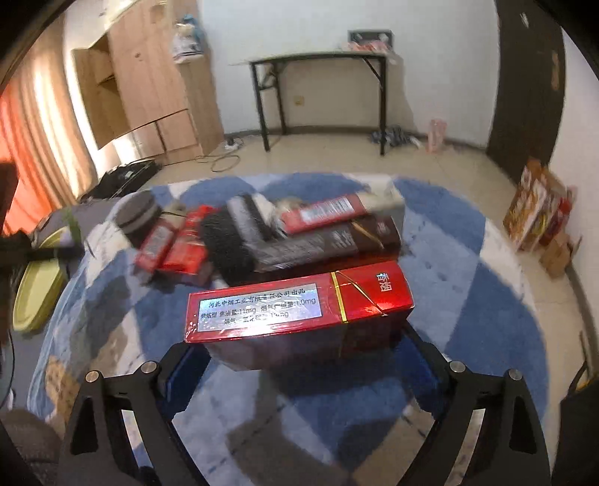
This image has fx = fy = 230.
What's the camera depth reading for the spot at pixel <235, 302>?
approximately 90mm
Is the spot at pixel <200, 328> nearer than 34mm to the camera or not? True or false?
false
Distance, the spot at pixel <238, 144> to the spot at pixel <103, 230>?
approximately 1733mm
